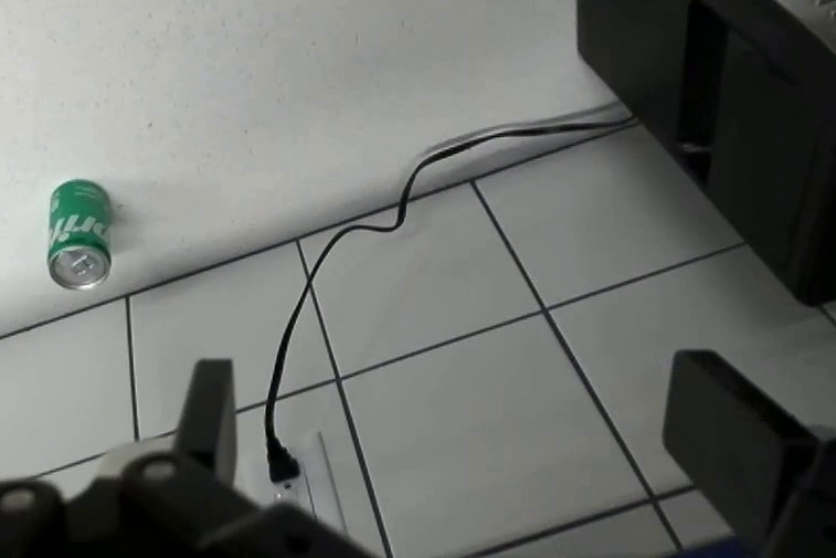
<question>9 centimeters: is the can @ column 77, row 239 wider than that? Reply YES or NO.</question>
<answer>NO</answer>
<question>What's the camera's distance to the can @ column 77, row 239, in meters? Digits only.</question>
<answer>0.728</answer>
